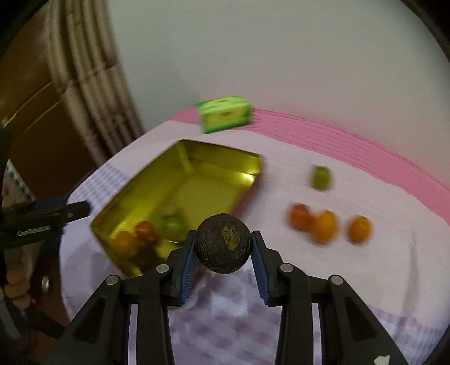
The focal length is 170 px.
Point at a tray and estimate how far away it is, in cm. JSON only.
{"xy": [202, 179], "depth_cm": 29.5}
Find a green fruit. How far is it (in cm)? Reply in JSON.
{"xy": [322, 179], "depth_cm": 23.1}
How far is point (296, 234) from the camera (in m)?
0.20
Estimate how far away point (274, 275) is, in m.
0.07
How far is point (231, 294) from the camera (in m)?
0.16
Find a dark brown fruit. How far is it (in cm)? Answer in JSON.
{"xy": [222, 241], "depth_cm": 9.5}
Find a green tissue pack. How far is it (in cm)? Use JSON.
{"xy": [219, 114], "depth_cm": 38.6}
